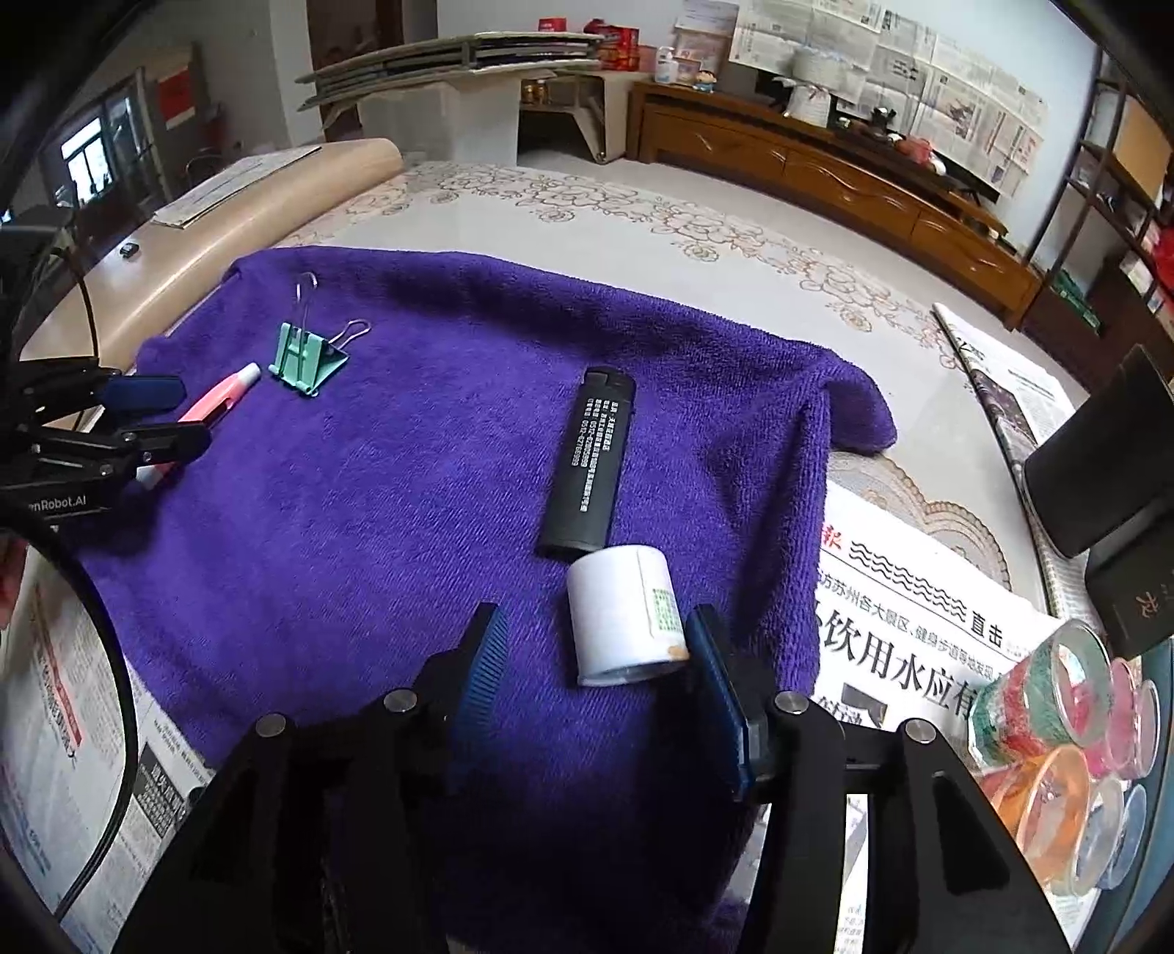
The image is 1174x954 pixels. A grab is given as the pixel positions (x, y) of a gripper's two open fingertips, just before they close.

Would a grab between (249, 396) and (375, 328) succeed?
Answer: No

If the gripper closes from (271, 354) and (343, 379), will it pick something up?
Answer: Yes

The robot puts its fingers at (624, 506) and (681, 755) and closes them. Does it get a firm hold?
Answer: Yes

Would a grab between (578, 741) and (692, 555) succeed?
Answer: Yes

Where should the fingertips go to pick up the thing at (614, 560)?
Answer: [[621, 528], [622, 744]]

